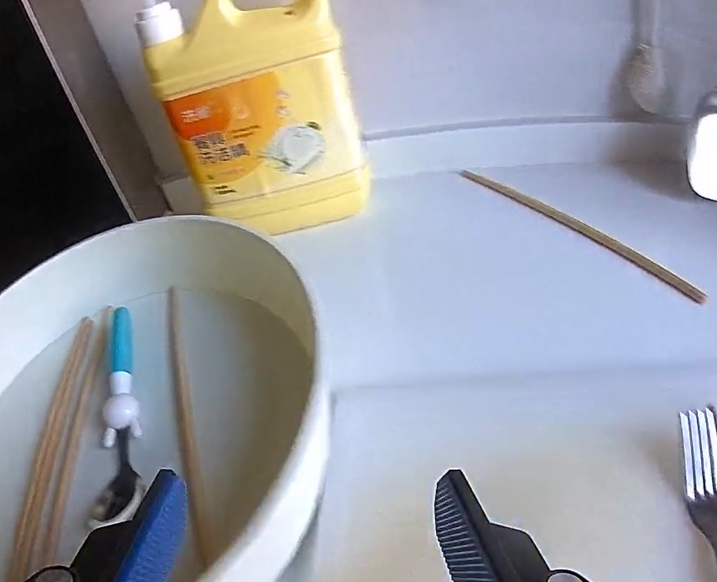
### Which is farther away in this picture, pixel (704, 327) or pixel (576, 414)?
pixel (704, 327)

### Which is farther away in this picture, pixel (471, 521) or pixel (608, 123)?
pixel (608, 123)

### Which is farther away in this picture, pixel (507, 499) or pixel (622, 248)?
pixel (622, 248)

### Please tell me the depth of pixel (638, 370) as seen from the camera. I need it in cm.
25.3

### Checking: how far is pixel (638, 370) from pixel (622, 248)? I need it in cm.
12.0

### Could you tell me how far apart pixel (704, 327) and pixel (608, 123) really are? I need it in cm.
22.2

